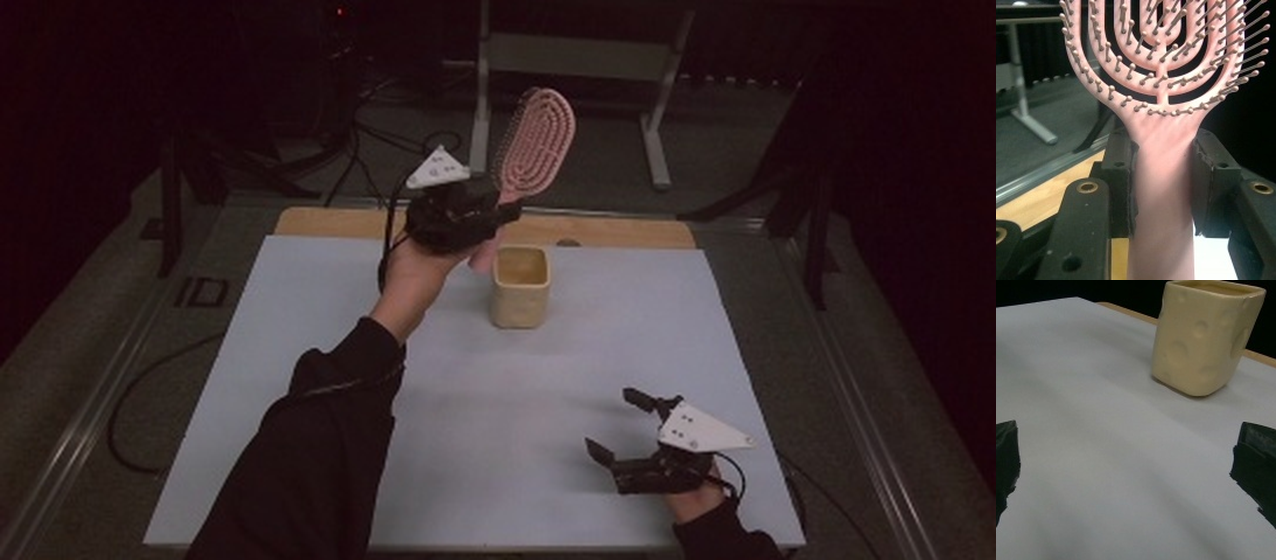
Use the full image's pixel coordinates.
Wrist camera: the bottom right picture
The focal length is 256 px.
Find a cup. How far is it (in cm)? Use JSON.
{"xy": [1205, 335], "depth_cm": 24.9}
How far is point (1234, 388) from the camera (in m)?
0.320
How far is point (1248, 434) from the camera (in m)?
0.083
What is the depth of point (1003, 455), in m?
0.080
